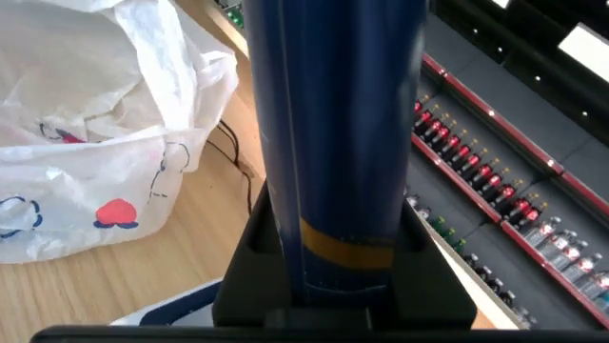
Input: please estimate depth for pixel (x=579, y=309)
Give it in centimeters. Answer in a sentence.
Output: Measured from the camera, pixel (x=579, y=309) is 153.4 centimeters away.
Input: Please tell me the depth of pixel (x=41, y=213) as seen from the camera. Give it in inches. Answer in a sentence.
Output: Along the camera's viewing axis, pixel (x=41, y=213) is 8.0 inches out.
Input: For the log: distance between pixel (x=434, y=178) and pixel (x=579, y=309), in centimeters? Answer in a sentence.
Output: Measured point to point, pixel (x=434, y=178) and pixel (x=579, y=309) are 92.3 centimeters apart.
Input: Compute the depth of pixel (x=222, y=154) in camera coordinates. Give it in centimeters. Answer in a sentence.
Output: From the viewpoint of this photo, pixel (x=222, y=154) is 54.5 centimeters away.
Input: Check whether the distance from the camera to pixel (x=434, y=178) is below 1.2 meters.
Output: no
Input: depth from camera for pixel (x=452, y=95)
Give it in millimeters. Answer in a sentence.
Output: The z-distance from the camera to pixel (x=452, y=95) is 1820 millimeters.
